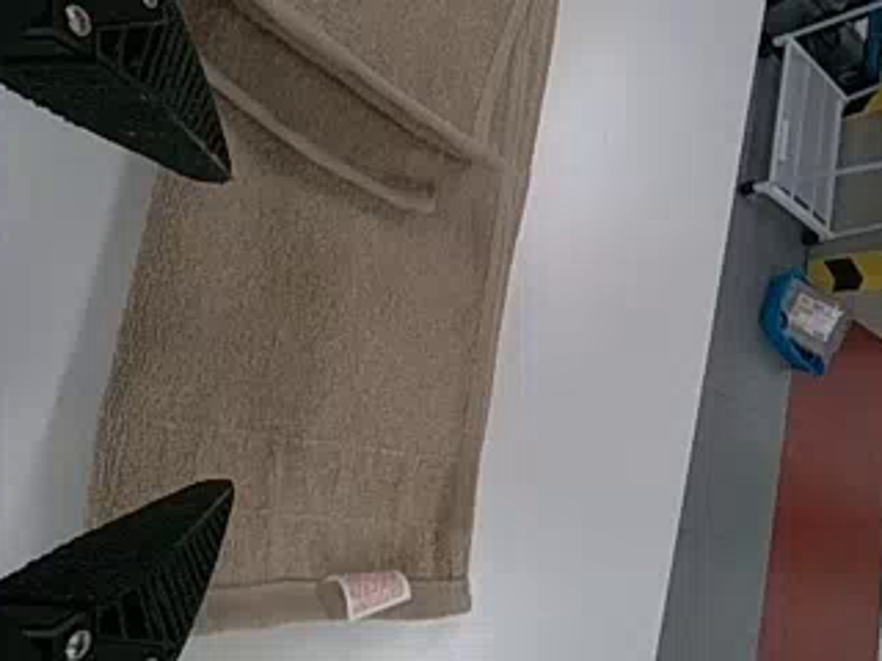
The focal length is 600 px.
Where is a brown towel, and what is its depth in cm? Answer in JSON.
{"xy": [304, 373], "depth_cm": 25.0}
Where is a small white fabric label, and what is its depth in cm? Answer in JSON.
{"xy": [376, 590], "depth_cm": 24.0}
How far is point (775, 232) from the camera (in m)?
1.976
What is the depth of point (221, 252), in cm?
23.0
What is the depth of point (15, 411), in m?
0.201
